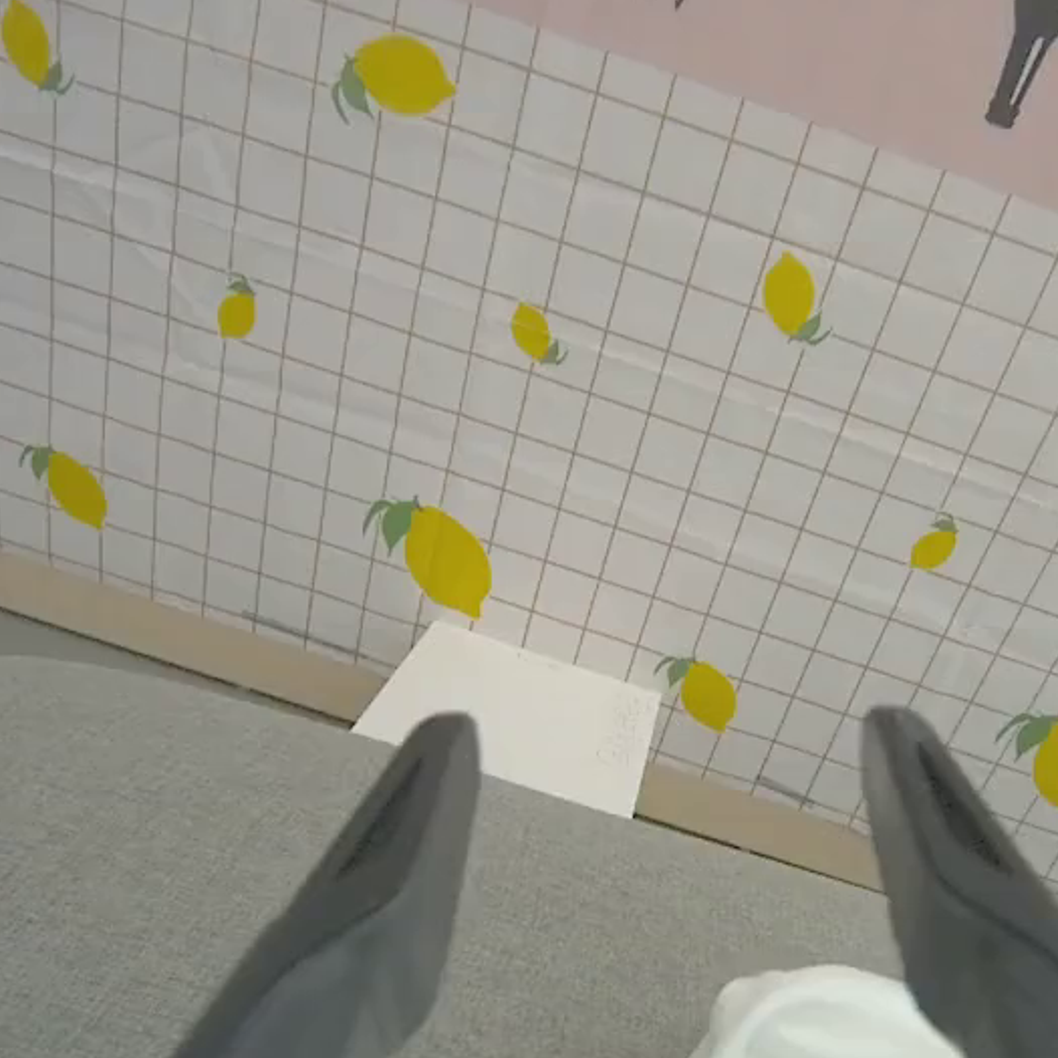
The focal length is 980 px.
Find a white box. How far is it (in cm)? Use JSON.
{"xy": [526, 720], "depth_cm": 80.3}
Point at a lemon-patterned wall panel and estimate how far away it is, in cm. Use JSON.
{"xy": [603, 387], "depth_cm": 76.8}
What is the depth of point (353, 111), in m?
0.695
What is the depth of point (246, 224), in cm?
73.8
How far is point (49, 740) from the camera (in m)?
0.329
